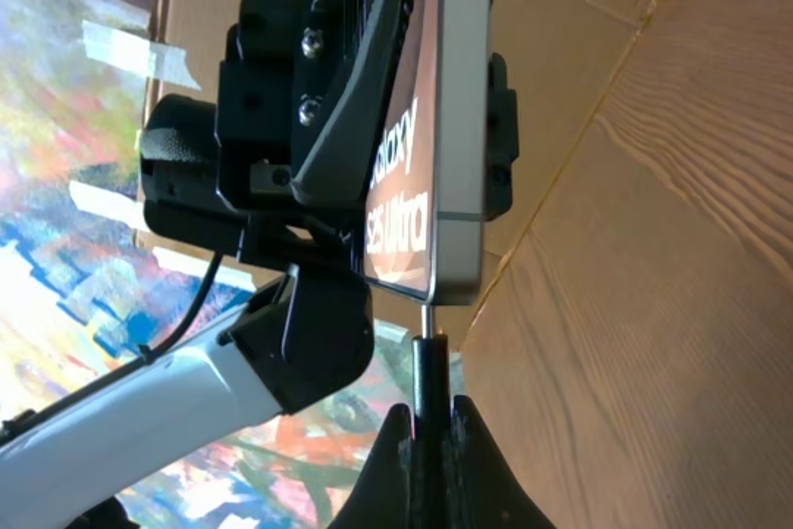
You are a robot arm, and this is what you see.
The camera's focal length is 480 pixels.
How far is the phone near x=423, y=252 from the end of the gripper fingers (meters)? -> 0.040 m.
